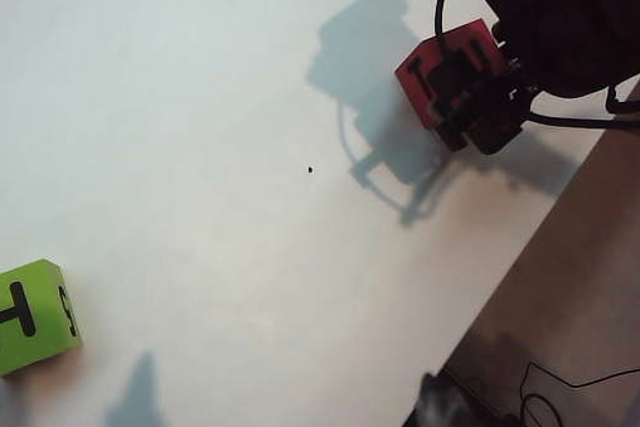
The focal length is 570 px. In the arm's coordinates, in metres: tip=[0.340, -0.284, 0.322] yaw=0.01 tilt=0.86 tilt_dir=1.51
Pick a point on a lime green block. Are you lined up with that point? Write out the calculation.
Lime green block: pixel (14, 314)
Spot straight below the gripper: (203, 377)
Gap right in the picture ≈ -0.103 m
Gap up in the picture ≈ 0.031 m
Picture right, in the arm's axes = (cos(yaw), sin(yaw)) = (cos(0.01), sin(0.01)) = (1.000, 0.010)
Picture up, in the arm's axes = (-sin(yaw), cos(yaw)) = (-0.010, 1.000)
Move = gap right · picture right + gap up · picture up = -0.103 · (1.000, 0.010) + 0.031 · (-0.010, 1.000) = (-0.103, 0.030) m
New position = tip + move = (0.340, -0.284) + (-0.103, 0.030) = (0.237, -0.254) m
Distance to move = √((-0.103)² + 0.030²) = 0.107 m
Lined up (within 0.02 m)? 0.107 ≥ 0.02, so no
